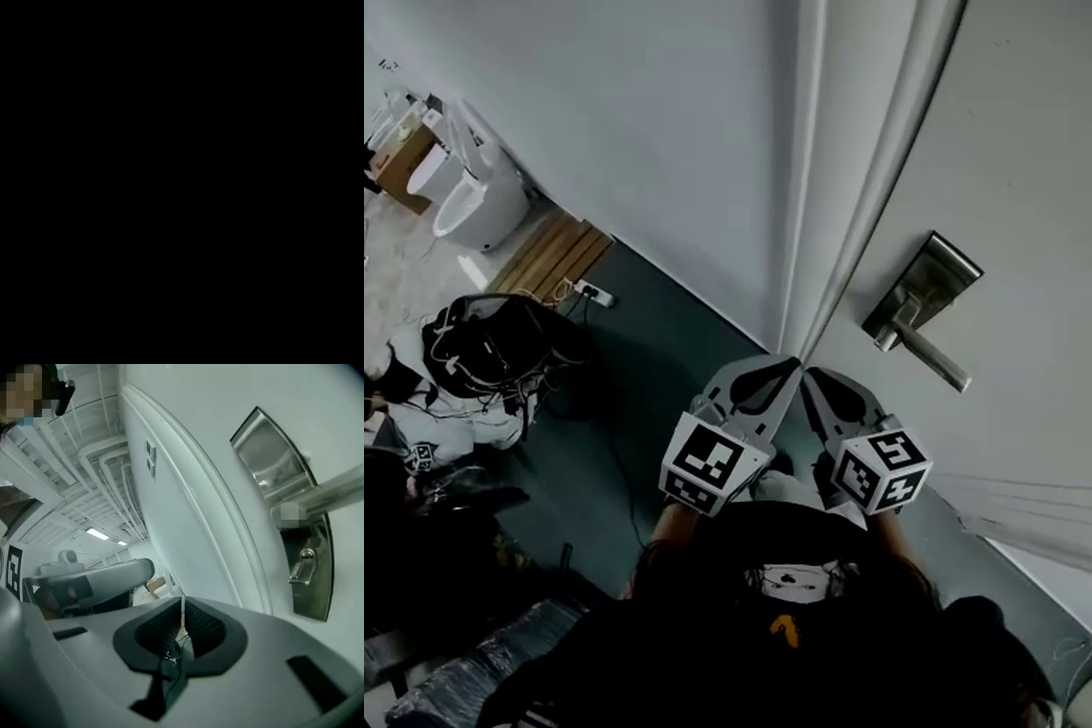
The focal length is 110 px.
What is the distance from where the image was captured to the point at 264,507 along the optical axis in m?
0.135

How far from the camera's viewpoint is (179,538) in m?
0.636

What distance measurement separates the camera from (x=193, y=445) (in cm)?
19.2

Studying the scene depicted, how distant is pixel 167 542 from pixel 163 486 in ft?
2.168

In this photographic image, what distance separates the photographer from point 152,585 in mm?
3051

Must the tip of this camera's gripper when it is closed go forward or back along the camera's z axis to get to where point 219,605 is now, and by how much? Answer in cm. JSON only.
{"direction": "back", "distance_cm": 2.7}

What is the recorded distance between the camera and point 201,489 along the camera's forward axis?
23.3 cm

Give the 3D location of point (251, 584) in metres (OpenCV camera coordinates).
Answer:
(0.167, 0.094, 0.225)

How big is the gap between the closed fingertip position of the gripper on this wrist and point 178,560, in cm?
86.2

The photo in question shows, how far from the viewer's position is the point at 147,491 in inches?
35.00

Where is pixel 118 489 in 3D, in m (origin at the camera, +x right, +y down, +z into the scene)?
(-1.176, -1.053, 1.704)

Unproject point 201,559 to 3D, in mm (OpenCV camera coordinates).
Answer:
(87, 62, 473)

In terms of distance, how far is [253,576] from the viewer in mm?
213

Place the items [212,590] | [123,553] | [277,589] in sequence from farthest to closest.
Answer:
[123,553], [212,590], [277,589]

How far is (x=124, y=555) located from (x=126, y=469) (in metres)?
3.685

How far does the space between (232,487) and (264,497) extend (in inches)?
2.44

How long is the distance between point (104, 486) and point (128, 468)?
48.4 cm

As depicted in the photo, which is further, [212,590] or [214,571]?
[212,590]

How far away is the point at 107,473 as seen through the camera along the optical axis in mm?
1052

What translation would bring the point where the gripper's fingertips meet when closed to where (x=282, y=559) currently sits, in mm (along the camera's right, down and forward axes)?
(171, -28, 30)

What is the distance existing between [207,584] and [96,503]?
2.458 m

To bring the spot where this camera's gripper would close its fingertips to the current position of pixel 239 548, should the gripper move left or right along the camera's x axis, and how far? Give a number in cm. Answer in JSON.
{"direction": "right", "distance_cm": 13.2}

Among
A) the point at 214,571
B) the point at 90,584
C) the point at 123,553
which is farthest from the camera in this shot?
the point at 123,553

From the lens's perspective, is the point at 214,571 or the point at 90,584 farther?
the point at 214,571

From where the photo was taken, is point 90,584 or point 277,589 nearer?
point 90,584

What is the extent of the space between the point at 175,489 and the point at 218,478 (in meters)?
0.232

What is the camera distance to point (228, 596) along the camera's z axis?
0.376 m
